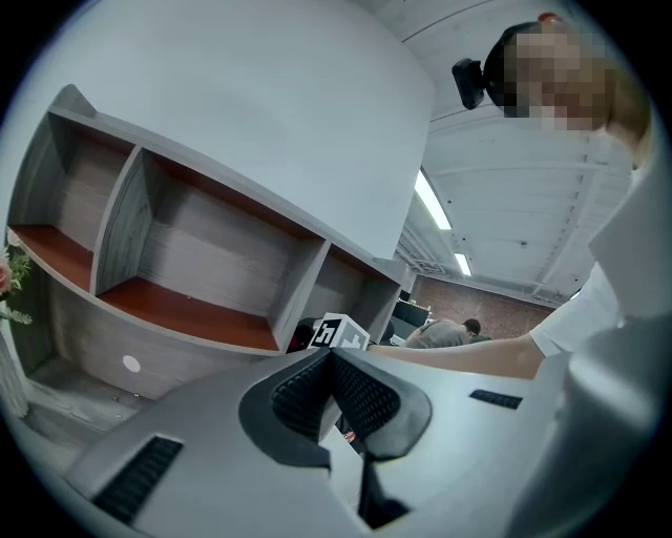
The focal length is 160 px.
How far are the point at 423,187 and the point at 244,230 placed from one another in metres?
1.839

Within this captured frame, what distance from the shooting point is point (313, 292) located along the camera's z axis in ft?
1.349

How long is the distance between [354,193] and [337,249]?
0.228m

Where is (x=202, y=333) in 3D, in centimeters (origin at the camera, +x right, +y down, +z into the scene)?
(-19.9, 9.7, 18.4)

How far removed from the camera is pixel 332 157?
372 mm

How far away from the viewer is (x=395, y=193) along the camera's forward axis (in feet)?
1.747

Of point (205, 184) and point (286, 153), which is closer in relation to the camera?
point (205, 184)

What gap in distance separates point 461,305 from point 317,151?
5482 mm

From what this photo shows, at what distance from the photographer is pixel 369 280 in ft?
1.618

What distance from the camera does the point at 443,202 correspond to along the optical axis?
6.930 feet

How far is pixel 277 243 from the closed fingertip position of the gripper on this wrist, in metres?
0.288

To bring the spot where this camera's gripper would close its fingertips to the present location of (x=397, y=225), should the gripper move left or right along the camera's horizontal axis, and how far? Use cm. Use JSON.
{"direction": "right", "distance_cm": 22.6}

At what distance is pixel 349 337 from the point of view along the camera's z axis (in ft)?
0.737

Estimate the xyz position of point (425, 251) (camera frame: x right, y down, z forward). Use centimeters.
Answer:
(245.6, -46.4, 395.5)

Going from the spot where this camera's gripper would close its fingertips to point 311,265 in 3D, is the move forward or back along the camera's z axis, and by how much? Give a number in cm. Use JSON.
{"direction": "forward", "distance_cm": 15.2}

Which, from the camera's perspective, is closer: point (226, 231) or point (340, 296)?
point (226, 231)

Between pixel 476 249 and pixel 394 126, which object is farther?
pixel 476 249

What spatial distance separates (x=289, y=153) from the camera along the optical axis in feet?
1.026

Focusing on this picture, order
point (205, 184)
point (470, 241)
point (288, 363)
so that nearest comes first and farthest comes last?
point (288, 363), point (205, 184), point (470, 241)

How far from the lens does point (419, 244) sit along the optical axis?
3.742 metres

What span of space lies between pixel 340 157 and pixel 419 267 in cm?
522.4

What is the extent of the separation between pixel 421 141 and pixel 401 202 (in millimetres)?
408

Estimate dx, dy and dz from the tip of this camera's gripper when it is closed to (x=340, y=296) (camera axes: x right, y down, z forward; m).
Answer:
(0.007, 0.031, 0.355)

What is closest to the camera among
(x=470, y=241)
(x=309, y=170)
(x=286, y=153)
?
(x=286, y=153)

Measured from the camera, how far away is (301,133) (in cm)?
31.6

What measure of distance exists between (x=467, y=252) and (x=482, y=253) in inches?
14.06

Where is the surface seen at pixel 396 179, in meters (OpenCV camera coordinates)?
(0.227, -0.335, 0.524)
